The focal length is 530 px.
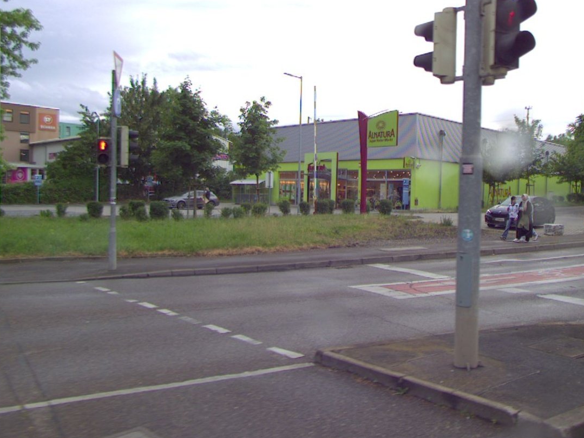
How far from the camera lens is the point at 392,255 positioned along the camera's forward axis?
14.7 metres

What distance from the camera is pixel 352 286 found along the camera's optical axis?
9798 millimetres

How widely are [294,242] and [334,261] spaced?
2.30 m

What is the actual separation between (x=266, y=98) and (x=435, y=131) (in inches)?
783

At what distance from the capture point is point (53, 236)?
1453cm

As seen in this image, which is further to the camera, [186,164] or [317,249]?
[186,164]

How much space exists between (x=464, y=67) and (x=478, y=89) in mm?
225

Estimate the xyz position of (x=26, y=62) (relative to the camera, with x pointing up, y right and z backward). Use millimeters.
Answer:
(4794, -8395, -17539)

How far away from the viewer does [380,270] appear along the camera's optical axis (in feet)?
39.3

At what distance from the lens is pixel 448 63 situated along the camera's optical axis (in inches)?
180

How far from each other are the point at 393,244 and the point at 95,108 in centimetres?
4401

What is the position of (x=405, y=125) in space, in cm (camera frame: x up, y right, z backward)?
(721, 918, -4222)

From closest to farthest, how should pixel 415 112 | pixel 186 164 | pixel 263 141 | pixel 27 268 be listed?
pixel 27 268 < pixel 186 164 < pixel 263 141 < pixel 415 112

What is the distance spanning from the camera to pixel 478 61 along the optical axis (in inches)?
172

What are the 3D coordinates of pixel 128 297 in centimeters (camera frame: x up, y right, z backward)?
(-120, -261, -884)

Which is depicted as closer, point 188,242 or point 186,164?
point 188,242

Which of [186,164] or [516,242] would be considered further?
[186,164]

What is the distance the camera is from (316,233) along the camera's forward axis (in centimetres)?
1718

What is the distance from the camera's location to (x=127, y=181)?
5641 centimetres

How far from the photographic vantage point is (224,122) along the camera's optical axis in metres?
30.0

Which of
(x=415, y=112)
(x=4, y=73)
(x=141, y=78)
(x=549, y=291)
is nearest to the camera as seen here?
(x=549, y=291)

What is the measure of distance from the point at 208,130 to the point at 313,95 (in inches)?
415

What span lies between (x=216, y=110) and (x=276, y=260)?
47.8 ft
